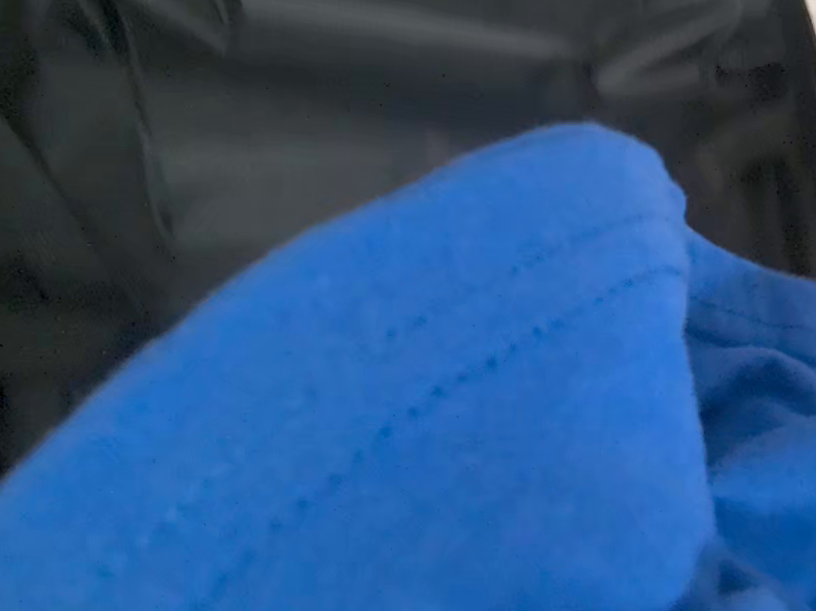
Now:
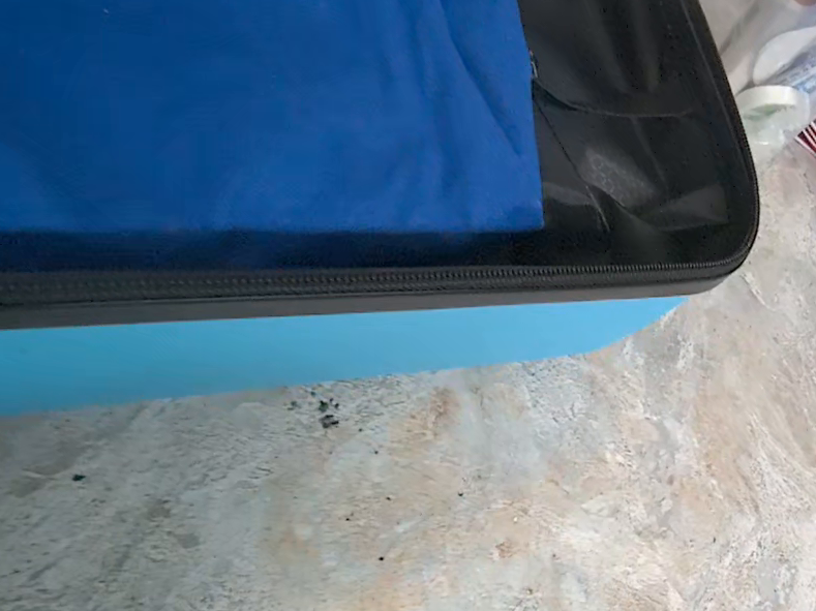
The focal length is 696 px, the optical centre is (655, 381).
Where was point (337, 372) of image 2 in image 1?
out of view
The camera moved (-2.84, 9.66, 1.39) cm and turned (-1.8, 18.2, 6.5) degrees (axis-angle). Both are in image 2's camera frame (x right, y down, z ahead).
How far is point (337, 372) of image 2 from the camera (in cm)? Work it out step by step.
In image 1: out of view, so can't triangulate
Depth by eye ≈ 22.9 cm
